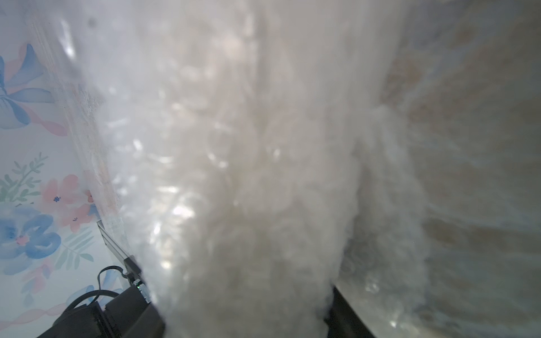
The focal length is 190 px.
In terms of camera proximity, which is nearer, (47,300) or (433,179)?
(433,179)

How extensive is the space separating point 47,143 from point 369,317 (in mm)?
696

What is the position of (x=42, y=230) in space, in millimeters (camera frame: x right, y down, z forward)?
(-555, 146, 484)

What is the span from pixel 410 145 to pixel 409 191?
1.6 cm

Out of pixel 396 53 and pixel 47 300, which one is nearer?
pixel 396 53

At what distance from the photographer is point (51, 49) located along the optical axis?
30.4 centimetres

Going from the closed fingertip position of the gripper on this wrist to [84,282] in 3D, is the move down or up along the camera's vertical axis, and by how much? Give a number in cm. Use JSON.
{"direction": "down", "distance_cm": 26.9}

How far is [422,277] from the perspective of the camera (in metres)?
0.076

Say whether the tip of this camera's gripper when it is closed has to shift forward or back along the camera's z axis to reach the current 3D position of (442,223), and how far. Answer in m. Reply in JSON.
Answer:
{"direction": "back", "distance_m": 0.029}

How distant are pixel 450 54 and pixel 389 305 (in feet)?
0.313

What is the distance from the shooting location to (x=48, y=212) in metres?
0.486

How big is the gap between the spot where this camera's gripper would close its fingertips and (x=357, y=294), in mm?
50

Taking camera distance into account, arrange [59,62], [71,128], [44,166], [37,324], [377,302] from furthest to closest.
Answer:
[37,324]
[44,166]
[71,128]
[59,62]
[377,302]

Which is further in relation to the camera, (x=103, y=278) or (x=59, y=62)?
(x=103, y=278)

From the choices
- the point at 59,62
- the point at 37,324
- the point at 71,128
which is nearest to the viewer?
the point at 59,62

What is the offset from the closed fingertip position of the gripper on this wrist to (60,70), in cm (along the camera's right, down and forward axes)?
(-32.9, -20.2, 21.6)

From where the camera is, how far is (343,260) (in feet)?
0.311

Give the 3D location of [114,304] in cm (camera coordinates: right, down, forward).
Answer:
(-25.9, 22.7, 33.9)

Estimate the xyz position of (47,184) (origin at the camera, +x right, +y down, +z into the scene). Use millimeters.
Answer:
(-535, 35, 475)

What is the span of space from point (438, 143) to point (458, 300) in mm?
57

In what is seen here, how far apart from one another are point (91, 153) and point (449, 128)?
0.471 meters

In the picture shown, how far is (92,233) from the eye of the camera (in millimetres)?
565

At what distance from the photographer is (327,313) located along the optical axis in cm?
6.3

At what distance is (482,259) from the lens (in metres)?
0.063

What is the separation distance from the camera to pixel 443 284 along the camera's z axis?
2.83 inches

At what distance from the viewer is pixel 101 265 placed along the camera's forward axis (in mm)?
596

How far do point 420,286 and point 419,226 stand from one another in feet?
0.084
